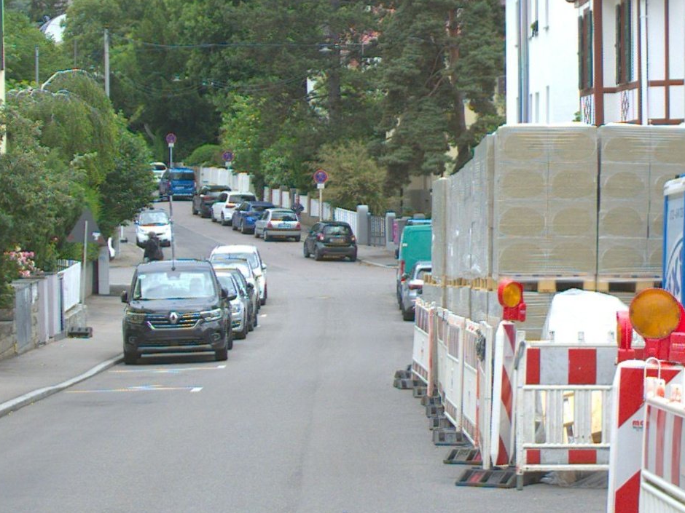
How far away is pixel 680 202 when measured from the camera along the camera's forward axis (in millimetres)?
20409

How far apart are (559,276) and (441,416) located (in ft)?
21.3

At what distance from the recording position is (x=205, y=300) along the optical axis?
42874 millimetres

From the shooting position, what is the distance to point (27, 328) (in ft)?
142

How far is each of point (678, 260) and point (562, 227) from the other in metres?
0.98

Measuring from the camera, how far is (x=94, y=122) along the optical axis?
222 ft

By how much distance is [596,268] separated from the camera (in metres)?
20.4

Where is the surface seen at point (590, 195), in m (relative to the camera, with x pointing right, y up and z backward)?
(2.02, 0.49, -20.39)

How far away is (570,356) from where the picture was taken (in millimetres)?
17488

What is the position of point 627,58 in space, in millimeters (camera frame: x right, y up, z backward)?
(5770, 3986, -50827)

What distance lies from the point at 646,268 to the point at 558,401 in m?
1.29

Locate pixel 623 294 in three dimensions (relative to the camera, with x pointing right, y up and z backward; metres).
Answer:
(2.29, -0.31, -20.40)

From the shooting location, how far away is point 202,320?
1690 inches

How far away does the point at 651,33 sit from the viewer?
47657 mm

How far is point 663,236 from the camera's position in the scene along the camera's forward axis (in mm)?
20382
